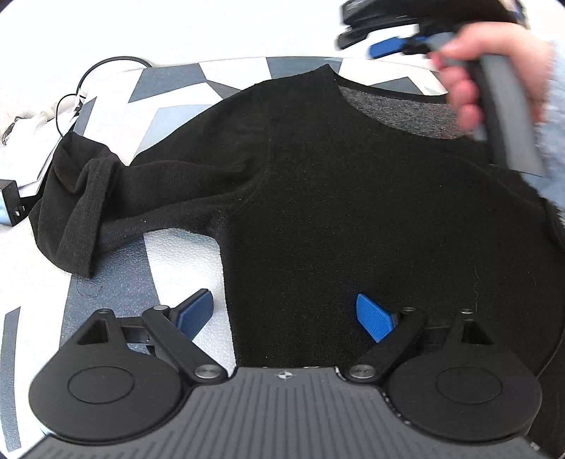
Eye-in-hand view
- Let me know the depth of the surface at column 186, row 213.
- About 19.5 centimeters
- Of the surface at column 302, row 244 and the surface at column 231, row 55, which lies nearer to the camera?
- The surface at column 302, row 244
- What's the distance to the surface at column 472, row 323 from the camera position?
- About 7.6 centimeters
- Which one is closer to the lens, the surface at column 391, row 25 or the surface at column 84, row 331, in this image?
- The surface at column 84, row 331
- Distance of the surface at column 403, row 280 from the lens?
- About 17.9 centimeters
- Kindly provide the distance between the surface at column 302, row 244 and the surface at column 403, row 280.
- About 8.1 centimeters
